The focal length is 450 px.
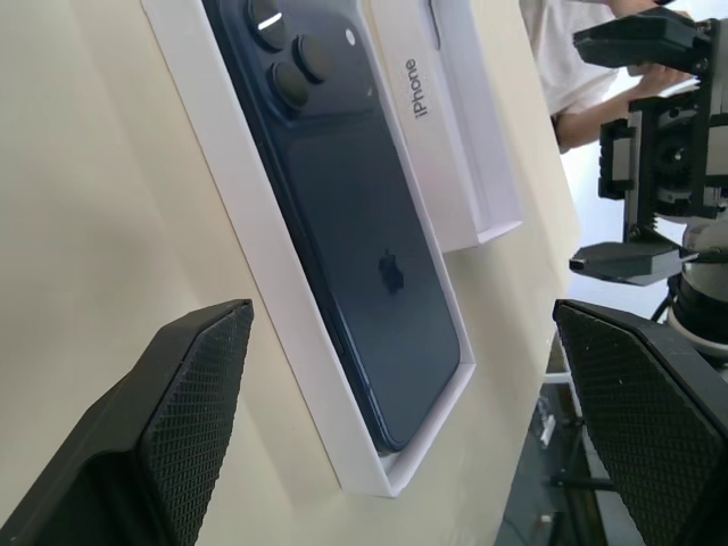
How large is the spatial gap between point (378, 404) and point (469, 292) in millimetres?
128

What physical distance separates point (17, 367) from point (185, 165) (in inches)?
2.63

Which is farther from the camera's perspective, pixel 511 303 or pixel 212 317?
pixel 511 303

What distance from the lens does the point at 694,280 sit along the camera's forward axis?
11.88 inches

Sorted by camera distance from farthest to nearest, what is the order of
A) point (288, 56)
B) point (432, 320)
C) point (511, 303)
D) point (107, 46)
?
1. point (511, 303)
2. point (432, 320)
3. point (288, 56)
4. point (107, 46)

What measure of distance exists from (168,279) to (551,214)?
44.6 cm

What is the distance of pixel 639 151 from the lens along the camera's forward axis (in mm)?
197

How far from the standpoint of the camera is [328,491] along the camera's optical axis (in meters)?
0.147

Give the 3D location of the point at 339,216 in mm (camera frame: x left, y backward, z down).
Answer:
(8, -158, -21)

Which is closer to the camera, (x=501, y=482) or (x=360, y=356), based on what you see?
(x=360, y=356)

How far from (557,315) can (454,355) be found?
0.113 m

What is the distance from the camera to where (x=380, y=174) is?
187 millimetres

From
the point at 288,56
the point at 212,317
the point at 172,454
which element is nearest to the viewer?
the point at 172,454

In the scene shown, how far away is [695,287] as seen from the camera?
303 millimetres

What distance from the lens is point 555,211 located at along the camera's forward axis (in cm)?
49.6

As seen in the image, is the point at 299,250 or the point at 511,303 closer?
the point at 299,250

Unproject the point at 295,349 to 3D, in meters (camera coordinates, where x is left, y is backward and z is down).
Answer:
(0.021, -0.142, 0.023)

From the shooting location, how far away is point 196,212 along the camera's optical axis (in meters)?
0.127

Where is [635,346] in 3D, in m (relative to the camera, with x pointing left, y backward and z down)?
(-0.045, -0.074, 0.012)

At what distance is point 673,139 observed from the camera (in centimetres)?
19.1

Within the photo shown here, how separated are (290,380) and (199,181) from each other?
6.7 cm

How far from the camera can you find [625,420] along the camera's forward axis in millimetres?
76

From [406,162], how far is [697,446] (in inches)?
6.53
